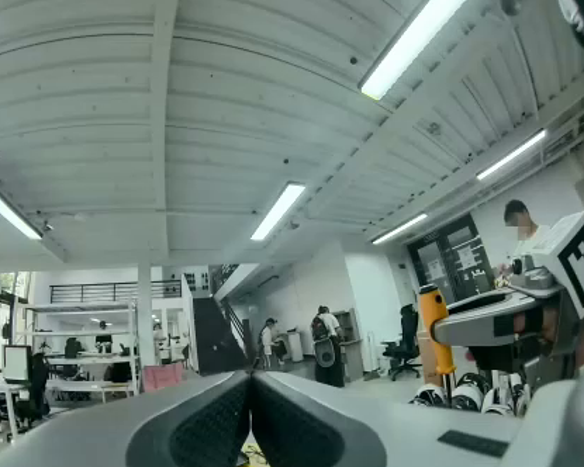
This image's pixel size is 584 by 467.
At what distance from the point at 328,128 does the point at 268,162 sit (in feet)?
2.323

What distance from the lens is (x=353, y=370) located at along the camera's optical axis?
11.400 feet

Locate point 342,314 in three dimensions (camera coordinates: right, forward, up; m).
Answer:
(1.046, 4.073, -1.578)

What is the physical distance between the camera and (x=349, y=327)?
3940 mm

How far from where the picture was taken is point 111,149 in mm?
1490

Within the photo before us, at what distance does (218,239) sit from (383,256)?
3.774 m

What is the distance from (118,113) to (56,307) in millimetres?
3058

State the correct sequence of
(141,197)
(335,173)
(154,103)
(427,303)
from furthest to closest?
(335,173), (141,197), (154,103), (427,303)

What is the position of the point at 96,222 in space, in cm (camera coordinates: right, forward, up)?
(-267.2, 221.5, 24.5)

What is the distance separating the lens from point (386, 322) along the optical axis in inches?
164.57

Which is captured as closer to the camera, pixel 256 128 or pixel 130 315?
pixel 256 128

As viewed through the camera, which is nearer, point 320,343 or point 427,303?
point 427,303

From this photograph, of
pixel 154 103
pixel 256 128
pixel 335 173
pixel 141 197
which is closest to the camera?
pixel 154 103

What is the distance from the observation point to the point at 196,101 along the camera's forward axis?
4.819 ft

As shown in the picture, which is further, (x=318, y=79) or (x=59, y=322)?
(x=59, y=322)

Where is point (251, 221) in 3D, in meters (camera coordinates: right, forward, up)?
(-0.633, 3.317, 0.196)

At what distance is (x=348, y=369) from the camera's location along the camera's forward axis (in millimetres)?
3443

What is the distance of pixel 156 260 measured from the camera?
3361 mm

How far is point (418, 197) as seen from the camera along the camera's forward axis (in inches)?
150.72

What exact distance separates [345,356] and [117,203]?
14.315ft

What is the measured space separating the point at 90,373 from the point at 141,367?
1972 mm

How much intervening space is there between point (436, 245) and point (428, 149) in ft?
11.400

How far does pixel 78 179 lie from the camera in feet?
5.102
